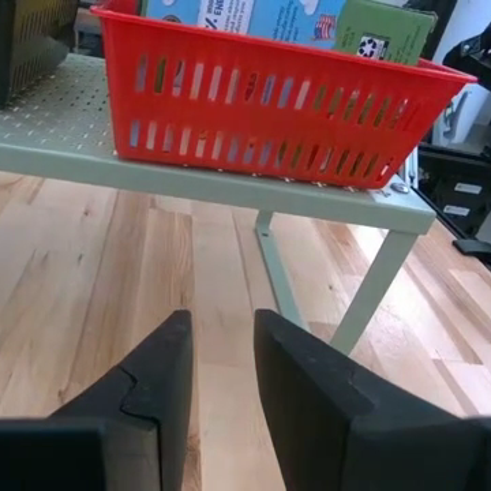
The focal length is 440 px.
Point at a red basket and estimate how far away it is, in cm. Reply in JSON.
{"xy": [236, 102], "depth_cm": 17.9}
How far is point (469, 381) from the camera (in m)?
0.316
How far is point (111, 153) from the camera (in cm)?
19.7
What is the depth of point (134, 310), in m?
0.319
